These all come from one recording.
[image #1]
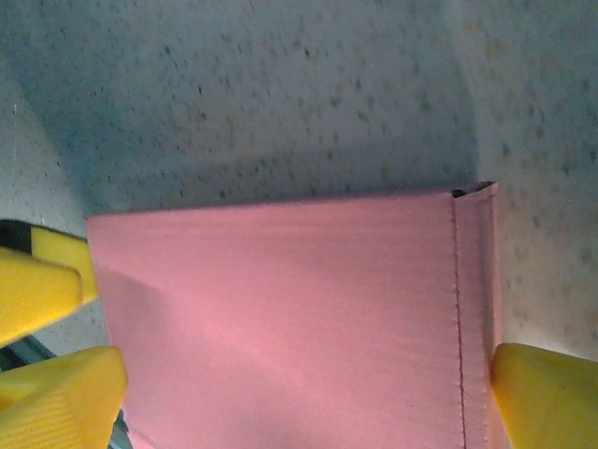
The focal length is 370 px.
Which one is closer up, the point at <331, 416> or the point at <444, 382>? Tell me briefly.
The point at <444, 382>, it seems.
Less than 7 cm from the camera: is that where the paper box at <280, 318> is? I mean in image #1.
Nope
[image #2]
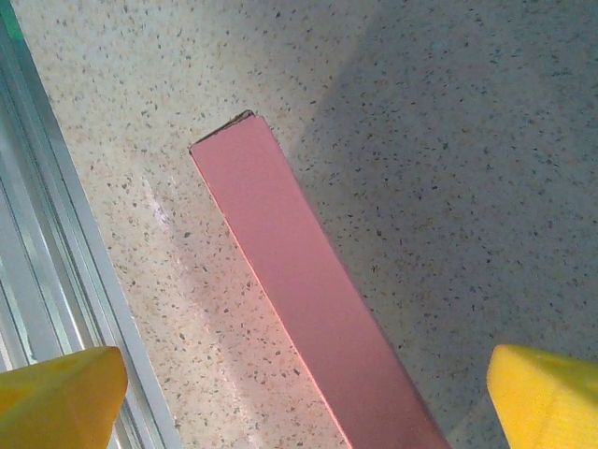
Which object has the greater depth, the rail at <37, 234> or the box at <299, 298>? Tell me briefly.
the rail
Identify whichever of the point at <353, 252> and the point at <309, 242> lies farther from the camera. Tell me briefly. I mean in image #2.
The point at <353, 252> is more distant.
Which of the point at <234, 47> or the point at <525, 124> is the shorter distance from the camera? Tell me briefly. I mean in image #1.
The point at <525, 124> is in front.
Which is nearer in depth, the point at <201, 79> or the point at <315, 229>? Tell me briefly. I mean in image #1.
The point at <315, 229> is nearer.
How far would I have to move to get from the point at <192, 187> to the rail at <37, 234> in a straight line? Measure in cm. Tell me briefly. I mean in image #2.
Straight line: 13.1 cm.
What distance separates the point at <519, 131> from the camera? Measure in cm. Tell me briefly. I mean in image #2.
Maybe 24.3 cm.
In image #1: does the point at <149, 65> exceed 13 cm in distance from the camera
Yep
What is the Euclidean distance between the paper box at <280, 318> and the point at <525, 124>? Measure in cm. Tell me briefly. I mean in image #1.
9.1 cm or so.
